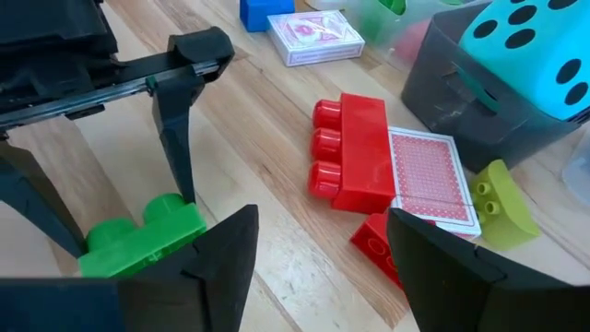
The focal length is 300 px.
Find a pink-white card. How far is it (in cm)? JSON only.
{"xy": [314, 37], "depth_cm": 31.8}
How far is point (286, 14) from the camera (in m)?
0.334
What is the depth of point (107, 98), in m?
0.176
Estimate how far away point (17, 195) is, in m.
0.153
